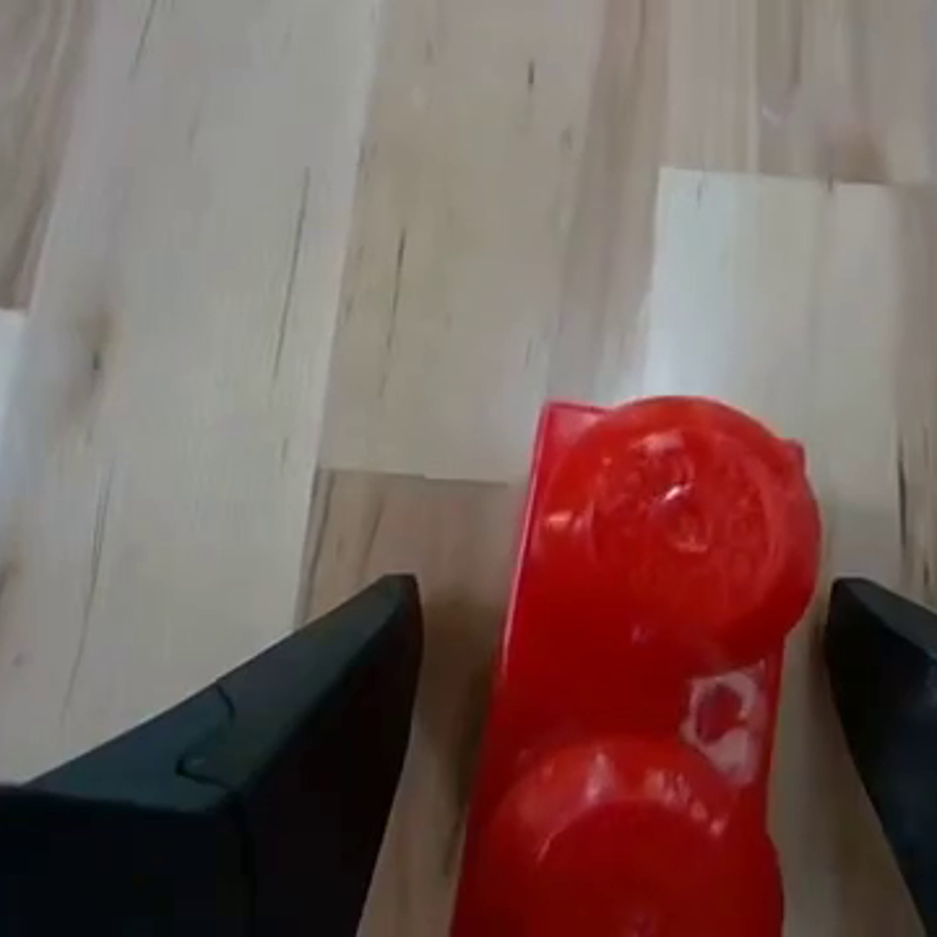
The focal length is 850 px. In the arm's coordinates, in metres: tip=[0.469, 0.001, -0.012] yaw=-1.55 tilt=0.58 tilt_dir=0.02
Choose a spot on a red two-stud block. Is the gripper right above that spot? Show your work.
Red two-stud block: at (657, 649)
Going straight down, the gripper lands at: (632, 622)
Gap right in the image ≈ 0.000 m
Gap up in the image ≈ -0.004 m
Image right, in the arm's axes = (cos(yaw), sin(yaw)) = (cos(-1.55), sin(-1.55)) = (0.021, -1.000)
Image up, in the arm's axes = (-sin(yaw), cos(yaw)) = (1.000, 0.021)
Move = gap right * image right + gap up * image up = 0.000 * (0.021, -1.000) + (-0.004) * (1.000, 0.021) = (-0.004, 0.000) m
Goal = tip + move = (0.469, 0.001) + (-0.004, 0.000) = (0.465, 0.001) m
Length of the move = sqrt((-0.004)^2 + 0.000^2) = 0.004 m
Lined up (within 0.02 m)? 0.004 < 0.02, so yes
